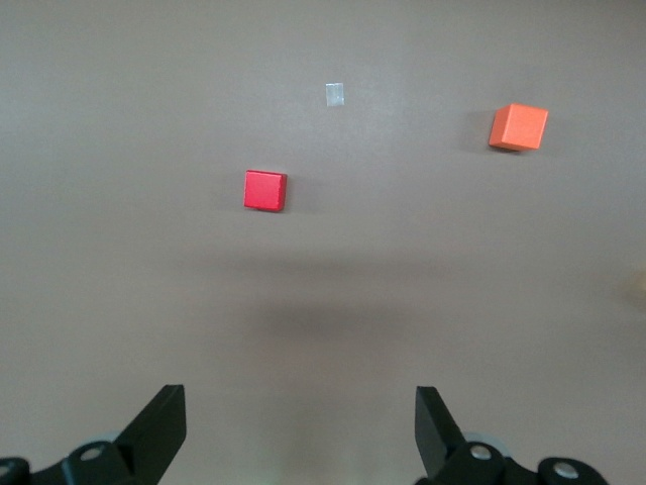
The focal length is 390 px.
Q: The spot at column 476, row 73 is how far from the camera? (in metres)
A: The depth is 0.52 metres.
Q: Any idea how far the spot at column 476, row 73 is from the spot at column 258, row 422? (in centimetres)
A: About 62 centimetres apart.
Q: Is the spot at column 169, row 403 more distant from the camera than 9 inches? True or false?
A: false
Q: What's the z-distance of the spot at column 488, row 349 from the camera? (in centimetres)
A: The camera is 60 centimetres from the spot at column 488, row 349.
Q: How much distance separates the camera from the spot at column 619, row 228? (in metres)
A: I'd estimate 0.56 metres.
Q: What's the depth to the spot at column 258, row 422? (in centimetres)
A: About 64 centimetres from the camera.
